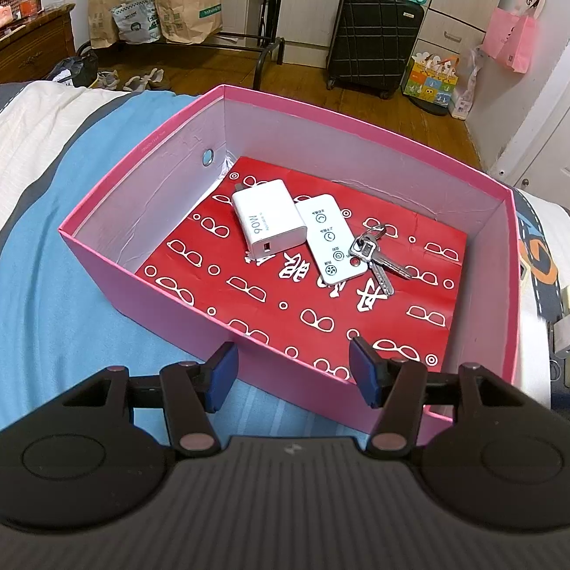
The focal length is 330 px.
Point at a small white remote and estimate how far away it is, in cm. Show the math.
Position in the image: (333, 241)
Edges: (308, 246), (350, 229)
Size in pixels = √((350 - 308)² + (246 - 229)²) = 45 px
Actual size ≈ 4.0 cm
Distance = focal length · actual size / size in pixels = 330 · 4.0 / 45 = 29.3 cm
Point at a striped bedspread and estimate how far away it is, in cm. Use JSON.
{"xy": [24, 219], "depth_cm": 28.5}
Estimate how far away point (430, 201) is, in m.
0.28
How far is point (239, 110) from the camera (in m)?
0.28
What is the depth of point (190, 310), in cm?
15.7
